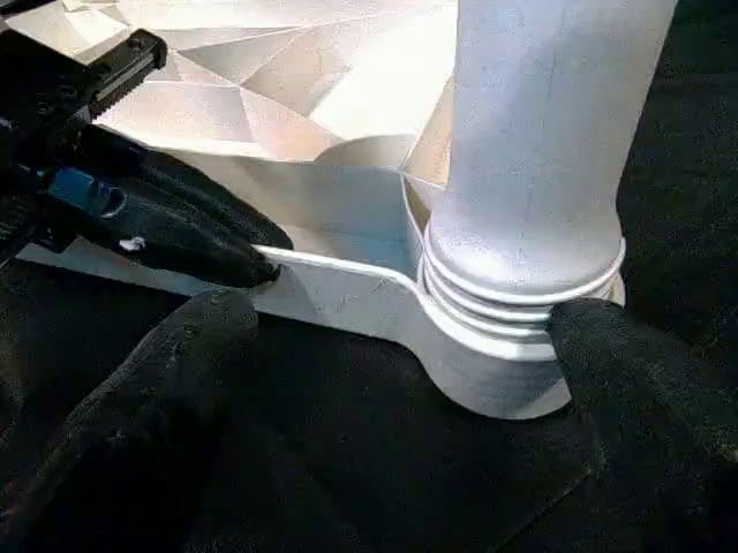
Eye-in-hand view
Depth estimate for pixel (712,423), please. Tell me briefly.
Close to 5.5cm.

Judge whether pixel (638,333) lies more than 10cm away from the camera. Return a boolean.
false

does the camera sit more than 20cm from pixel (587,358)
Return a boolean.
false

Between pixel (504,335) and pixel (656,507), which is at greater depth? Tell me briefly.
pixel (504,335)

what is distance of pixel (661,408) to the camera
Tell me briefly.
6.0cm from the camera.

